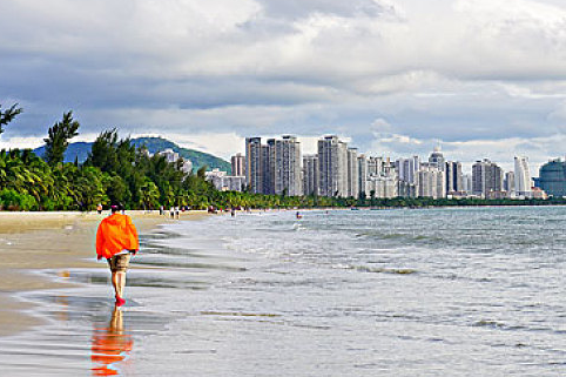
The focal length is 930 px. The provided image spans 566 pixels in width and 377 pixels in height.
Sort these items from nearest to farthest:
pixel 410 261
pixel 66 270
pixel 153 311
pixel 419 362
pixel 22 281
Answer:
pixel 419 362, pixel 153 311, pixel 22 281, pixel 66 270, pixel 410 261

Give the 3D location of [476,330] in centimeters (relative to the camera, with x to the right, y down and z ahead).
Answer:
(269, 198, 1273)

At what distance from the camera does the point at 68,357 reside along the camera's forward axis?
9.79 meters

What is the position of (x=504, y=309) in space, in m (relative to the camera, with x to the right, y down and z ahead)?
(3.77, 2.06, 15.57)

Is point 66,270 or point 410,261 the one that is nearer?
point 66,270

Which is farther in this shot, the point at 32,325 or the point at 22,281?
the point at 22,281

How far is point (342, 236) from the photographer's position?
5970cm

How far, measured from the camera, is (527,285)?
20.8m

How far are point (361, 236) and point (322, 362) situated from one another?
4897 centimetres

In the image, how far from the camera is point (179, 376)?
8796 millimetres

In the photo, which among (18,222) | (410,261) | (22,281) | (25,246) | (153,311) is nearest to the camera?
(153,311)

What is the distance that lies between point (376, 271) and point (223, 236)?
33.0 meters

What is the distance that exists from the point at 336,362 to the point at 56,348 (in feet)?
10.3

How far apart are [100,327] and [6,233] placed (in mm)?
43407

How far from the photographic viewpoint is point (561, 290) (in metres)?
19.5

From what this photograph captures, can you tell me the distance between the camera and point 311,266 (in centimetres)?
2787

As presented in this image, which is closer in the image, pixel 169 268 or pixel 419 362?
pixel 419 362

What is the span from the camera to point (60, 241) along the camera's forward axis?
43.1 m

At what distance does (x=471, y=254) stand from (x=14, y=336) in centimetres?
2696

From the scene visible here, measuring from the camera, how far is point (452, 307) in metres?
15.9

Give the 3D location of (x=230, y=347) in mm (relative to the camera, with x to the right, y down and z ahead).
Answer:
(-611, 1855, 10839)

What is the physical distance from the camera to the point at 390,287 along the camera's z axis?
20126 mm

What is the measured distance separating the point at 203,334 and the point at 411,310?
460cm
